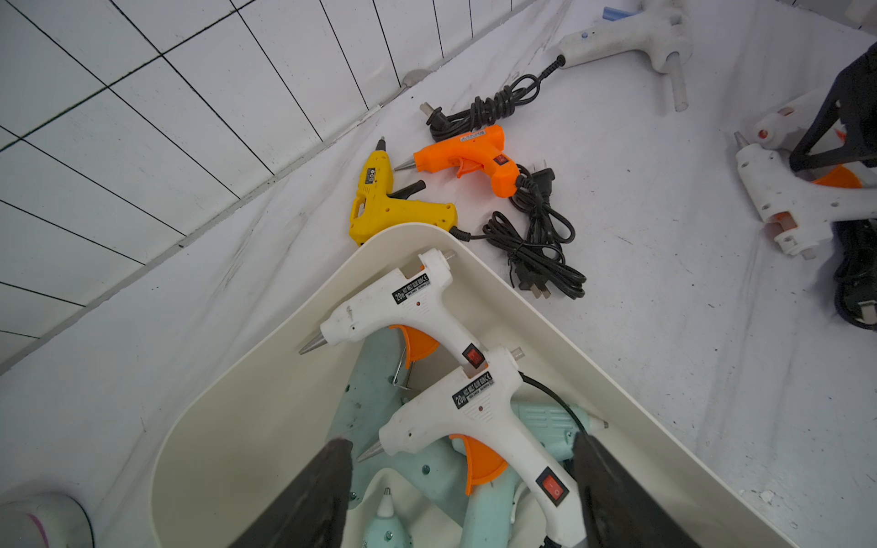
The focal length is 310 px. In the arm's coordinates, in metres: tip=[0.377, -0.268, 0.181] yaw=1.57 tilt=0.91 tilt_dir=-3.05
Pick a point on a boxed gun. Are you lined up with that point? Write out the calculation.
Boxed gun: at (426, 423)
Going straight down, the gripper lands at: (471, 437)
Offset right in the picture ≈ -0.028 m
Offset up in the picture ≈ 0.007 m
Picture right, in the arm's axes = (cos(yaw), sin(yaw)) = (cos(1.57), sin(1.57)) = (0.001, 1.000)
Picture up, in the arm's axes = (-sin(yaw), cos(yaw)) = (-1.000, 0.001)
Move = offset right × picture right + offset up × picture up = -0.028 × (0.001, 1.000) + 0.007 × (-1.000, 0.001) = (-0.007, -0.028) m
Target = tip + move = (0.377, -0.268) + (-0.007, -0.028) = (0.370, -0.296) m
Length of the move = √((-0.007)² + (-0.028)²) = 0.029 m
Lined up (within 0.02 m)? 0.029 ≥ 0.02, so no
